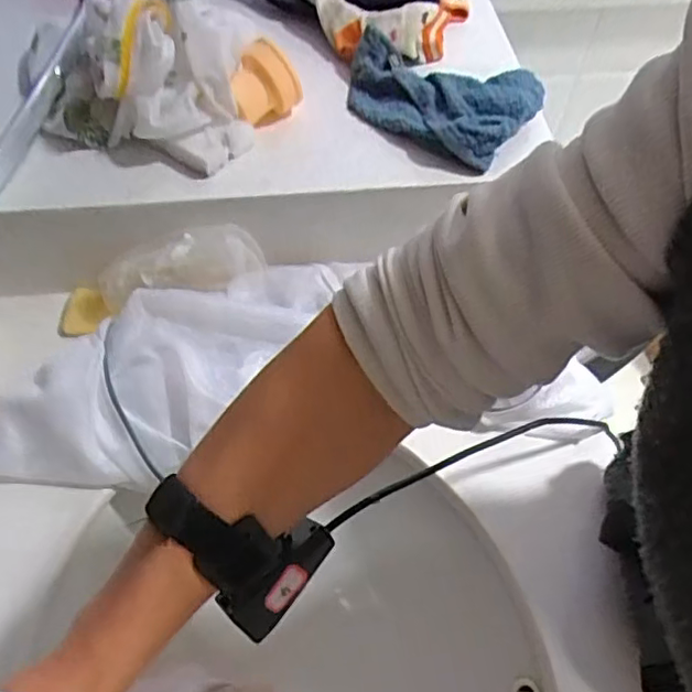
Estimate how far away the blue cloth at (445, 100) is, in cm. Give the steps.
Edge pixels: (349, 65), (536, 116)
True size ≈ 17.1 cm
Size in the image = sqrt((536 - 349)^2 + (116 - 65)^2) = 194 px
Focal length ≈ 660 px
Depth = focal length * true size / size in the image = 660 * 17.1 / 194 = 58.2 cm
